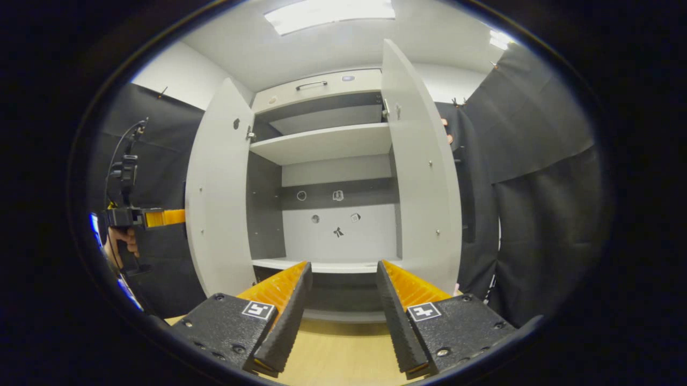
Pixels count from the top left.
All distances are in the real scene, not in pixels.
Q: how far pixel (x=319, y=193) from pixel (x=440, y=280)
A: They're about 668 mm apart.
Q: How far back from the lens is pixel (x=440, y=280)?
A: 171 mm.
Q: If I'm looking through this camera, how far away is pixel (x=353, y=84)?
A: 467 mm.
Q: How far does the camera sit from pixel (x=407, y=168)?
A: 334 mm, roughly.
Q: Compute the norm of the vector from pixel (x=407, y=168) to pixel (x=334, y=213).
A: Close to 488 mm.
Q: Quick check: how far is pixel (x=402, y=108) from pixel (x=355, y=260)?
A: It's about 607 mm.
